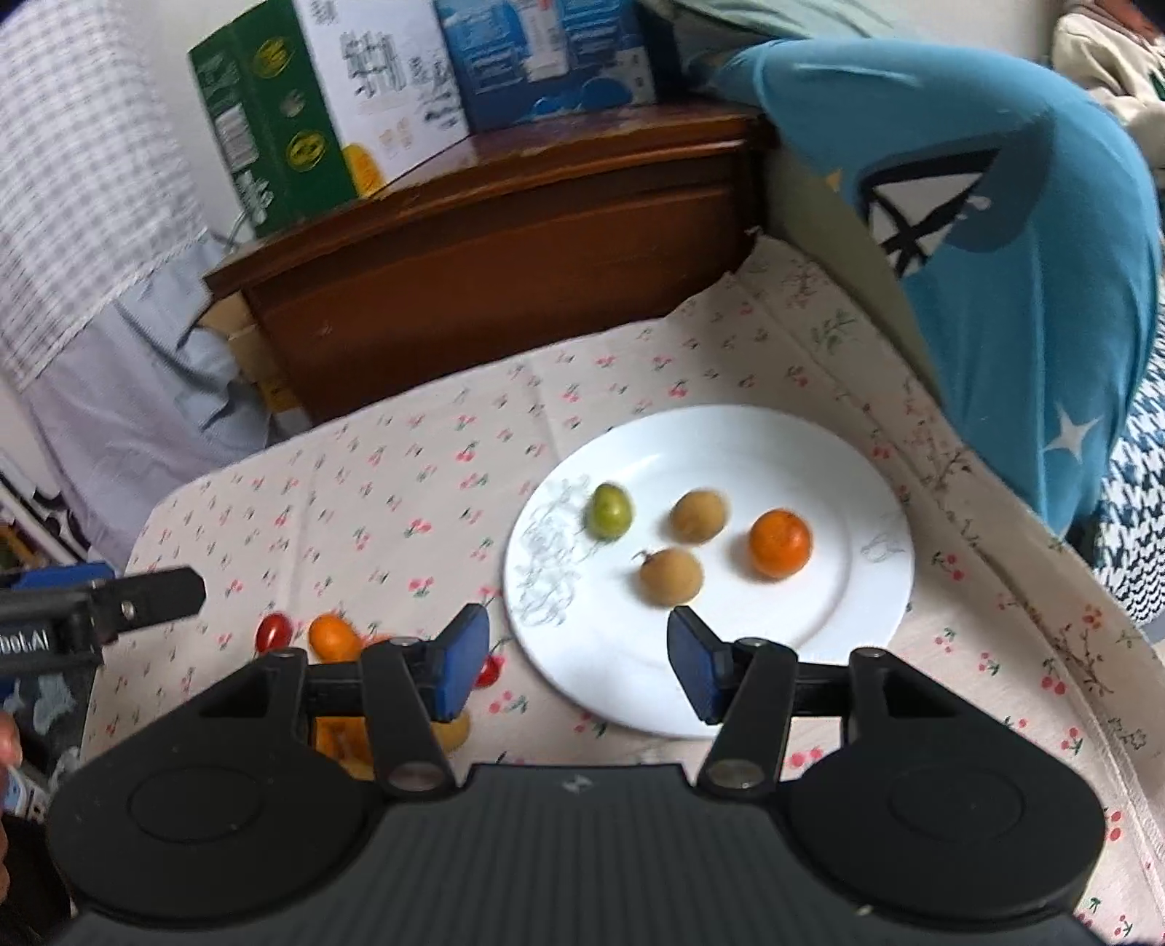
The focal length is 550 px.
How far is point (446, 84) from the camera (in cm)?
48.5
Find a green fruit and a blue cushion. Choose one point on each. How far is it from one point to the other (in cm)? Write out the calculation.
Green fruit: pixel (611, 511), depth ≈ 27.5 cm
Blue cushion: pixel (1004, 255), depth ≈ 13.3 cm
Gap across the image ≈ 16.1 cm
Depth gap = 27.5 - 13.3 = 14.2 cm
Total distance = √(gap across the image² + depth gap²) = √(16.1² + 14.2²) = 21.5 cm
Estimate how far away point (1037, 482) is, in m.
0.153
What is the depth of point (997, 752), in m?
0.049
